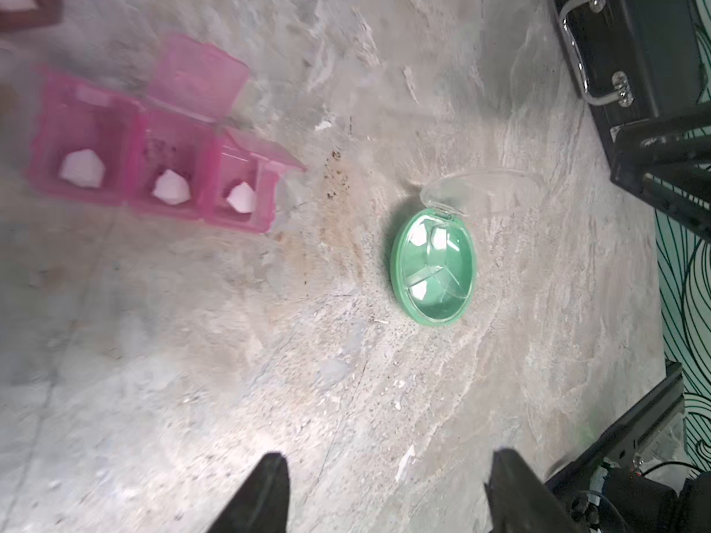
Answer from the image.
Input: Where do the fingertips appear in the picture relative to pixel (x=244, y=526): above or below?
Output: above
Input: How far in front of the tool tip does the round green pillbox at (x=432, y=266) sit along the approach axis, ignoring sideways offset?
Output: 15.7 cm
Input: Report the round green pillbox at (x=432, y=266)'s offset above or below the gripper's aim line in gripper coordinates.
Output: down: 4.0 cm
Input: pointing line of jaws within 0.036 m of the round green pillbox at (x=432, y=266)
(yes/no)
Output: no
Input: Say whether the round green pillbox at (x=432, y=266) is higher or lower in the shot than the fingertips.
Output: higher
